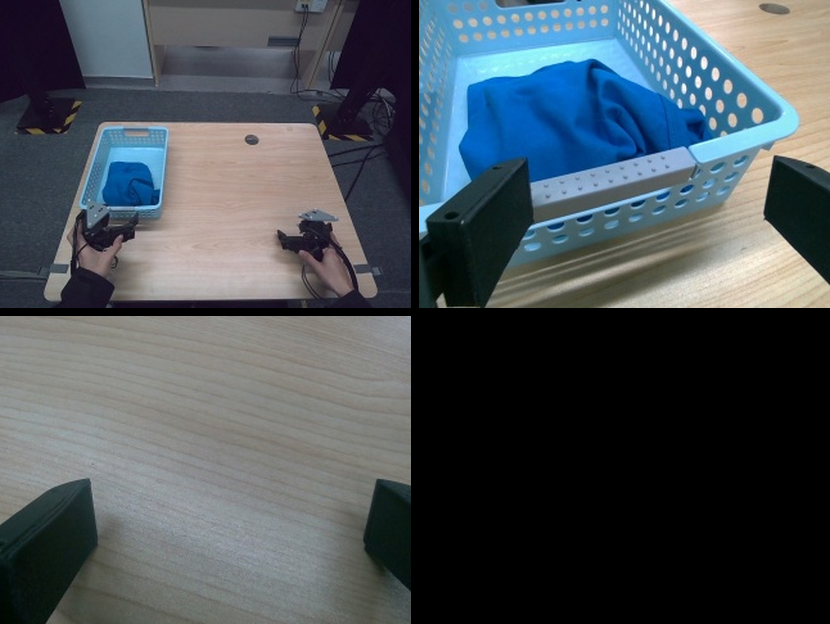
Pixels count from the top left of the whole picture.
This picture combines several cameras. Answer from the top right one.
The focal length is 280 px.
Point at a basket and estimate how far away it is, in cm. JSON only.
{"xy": [744, 131], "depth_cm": 12.9}
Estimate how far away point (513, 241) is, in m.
0.08
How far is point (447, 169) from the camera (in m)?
0.21
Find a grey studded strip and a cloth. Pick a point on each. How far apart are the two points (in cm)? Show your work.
Grey studded strip: pixel (611, 180), depth ≈ 10.7 cm
Cloth: pixel (564, 120), depth ≈ 15.1 cm
Gap across the image ≈ 3.9 cm
Depth gap = 15.1 - 10.7 = 4.4 cm
Straight-line distance = √(gap across the image² + depth gap²) = √(3.9² + 4.4²) = 5.9 cm
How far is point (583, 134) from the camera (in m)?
0.15
